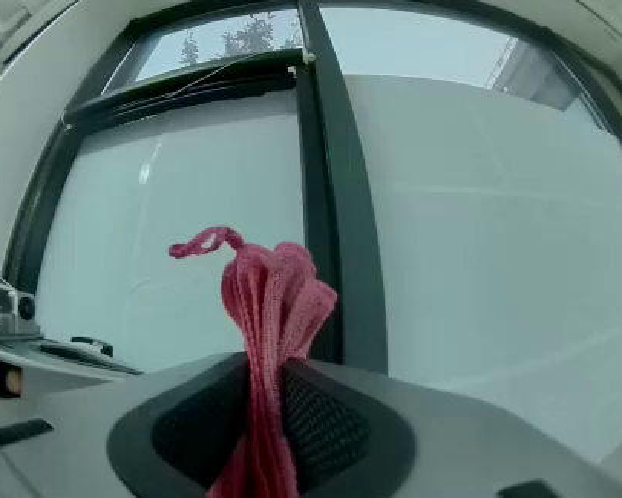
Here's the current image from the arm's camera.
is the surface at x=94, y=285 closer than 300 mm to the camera no
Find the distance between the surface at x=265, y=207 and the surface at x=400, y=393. 429 mm
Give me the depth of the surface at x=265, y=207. 460 mm
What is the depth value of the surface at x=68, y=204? 523 mm
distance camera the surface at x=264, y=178 480 mm
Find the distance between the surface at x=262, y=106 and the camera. 546 mm
